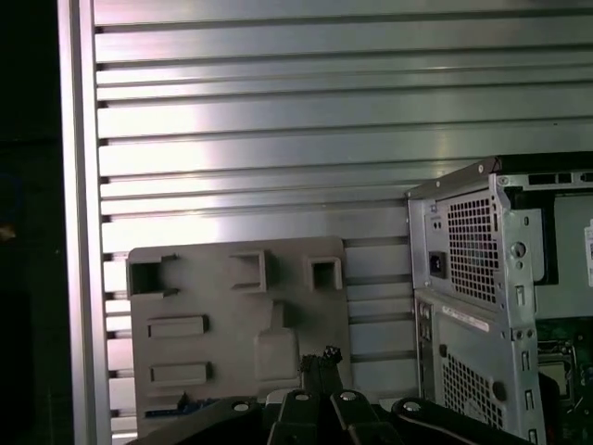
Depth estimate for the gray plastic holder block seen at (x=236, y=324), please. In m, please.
around 0.367 meters
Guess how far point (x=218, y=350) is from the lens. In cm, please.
around 36.6 centimeters
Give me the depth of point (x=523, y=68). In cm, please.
around 39.0 centimeters
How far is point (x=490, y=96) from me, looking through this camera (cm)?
around 38.8 centimeters
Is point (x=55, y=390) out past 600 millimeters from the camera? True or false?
true
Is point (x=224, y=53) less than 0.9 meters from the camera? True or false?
true
